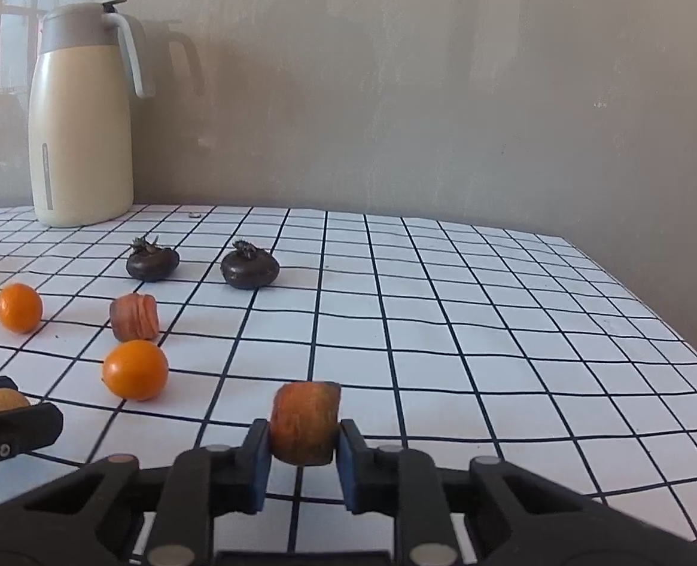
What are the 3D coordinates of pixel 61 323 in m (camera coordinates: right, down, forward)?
(-0.199, 0.025, 0.264)

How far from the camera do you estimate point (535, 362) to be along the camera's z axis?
0.277 m

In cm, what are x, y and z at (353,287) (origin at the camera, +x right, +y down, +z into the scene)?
(0.4, 0.3, 36.0)

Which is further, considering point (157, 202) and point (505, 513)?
point (157, 202)

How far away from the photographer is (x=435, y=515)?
67 millimetres

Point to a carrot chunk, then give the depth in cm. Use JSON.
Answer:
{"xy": [304, 424], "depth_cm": 13.0}

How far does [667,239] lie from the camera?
1.979 ft

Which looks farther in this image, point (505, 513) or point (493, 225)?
point (493, 225)

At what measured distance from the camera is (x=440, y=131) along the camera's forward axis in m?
0.551

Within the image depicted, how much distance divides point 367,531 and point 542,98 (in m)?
0.577

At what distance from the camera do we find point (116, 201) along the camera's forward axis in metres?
0.481

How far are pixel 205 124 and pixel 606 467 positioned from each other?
1.843 ft

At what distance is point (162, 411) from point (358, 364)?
0.115 m

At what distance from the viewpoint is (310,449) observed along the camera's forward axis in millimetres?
129

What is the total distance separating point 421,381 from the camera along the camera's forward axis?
0.248 m

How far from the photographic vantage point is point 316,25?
0.498 metres

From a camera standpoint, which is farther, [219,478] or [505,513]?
[219,478]

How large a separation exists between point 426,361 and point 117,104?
0.440 meters
